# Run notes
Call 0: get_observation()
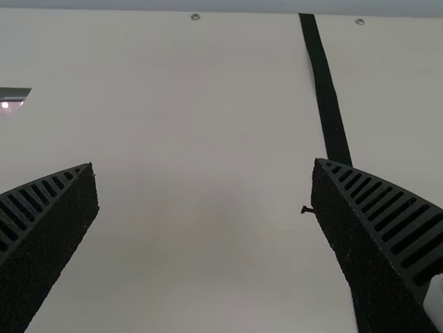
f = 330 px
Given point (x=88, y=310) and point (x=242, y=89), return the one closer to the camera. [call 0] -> point (x=88, y=310)
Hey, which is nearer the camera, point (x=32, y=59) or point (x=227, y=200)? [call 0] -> point (x=227, y=200)
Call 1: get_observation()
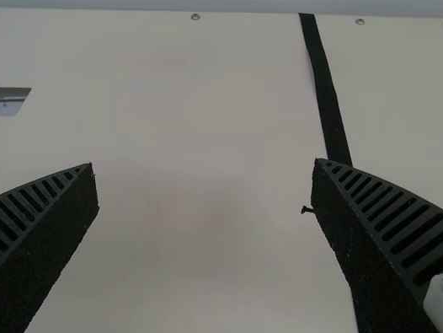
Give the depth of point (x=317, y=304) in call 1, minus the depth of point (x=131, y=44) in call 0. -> -22.2 centimeters
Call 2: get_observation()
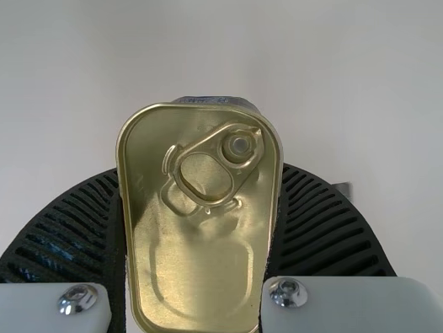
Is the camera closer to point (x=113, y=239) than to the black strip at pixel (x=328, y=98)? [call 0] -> yes
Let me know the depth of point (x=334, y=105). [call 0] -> 39.5 centimeters
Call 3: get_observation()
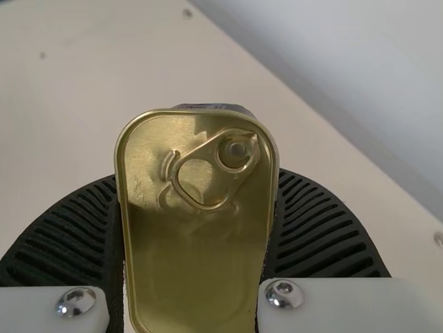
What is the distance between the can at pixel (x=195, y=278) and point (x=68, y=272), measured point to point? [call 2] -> 4.6 centimeters
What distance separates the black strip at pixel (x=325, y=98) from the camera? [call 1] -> 40.3 centimeters
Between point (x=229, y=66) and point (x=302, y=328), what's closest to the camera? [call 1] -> point (x=302, y=328)
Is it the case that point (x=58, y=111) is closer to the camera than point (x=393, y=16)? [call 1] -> yes
